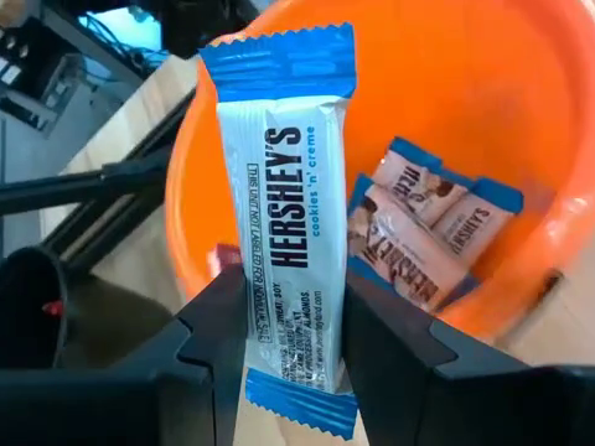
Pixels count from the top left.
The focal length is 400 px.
Tell me which of the point at (274,297) and the point at (464,290) is more distant from the lens.

point at (464,290)

Which is closer to where the photo was taken from, the point at (6,24) or the point at (407,58)?

point at (407,58)

So how far away from us is the point at (32,31) in this picture (mm)? Digits only.

1203

Tell me: the point at (456,345) or the point at (300,275), which is nearer the camera?

point at (456,345)

How far would I have to move to get from the point at (6,24) to the point at (407,58) in a straight line (mm)? Digits only.

1332

